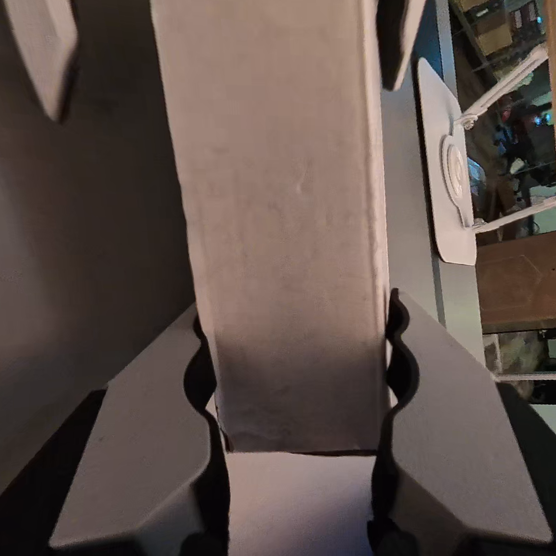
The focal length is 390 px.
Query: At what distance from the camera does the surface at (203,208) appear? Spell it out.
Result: Four inches.
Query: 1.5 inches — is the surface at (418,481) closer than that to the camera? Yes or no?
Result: No.
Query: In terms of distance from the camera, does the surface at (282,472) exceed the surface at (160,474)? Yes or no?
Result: Yes.
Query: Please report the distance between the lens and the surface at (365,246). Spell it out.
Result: Four inches.
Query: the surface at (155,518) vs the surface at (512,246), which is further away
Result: The surface at (512,246).
